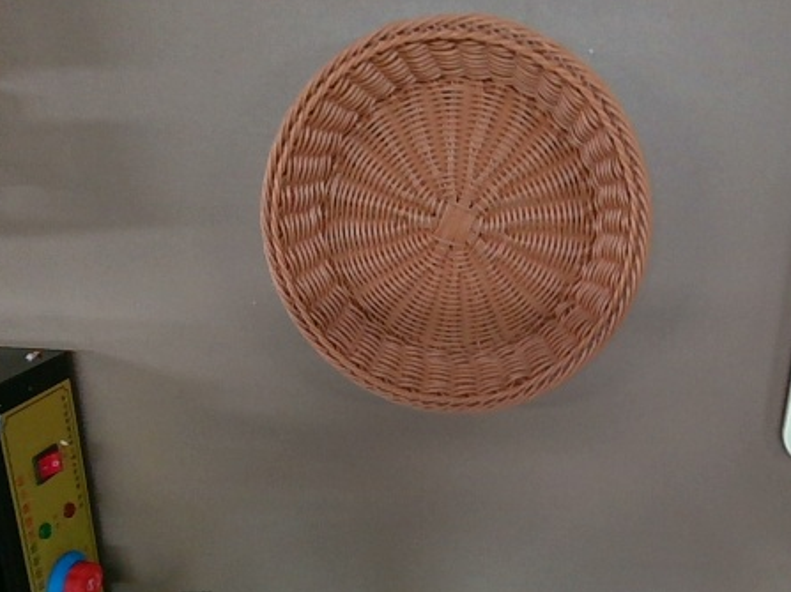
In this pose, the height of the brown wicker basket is 61 millimetres.
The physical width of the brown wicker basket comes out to 287 millimetres.
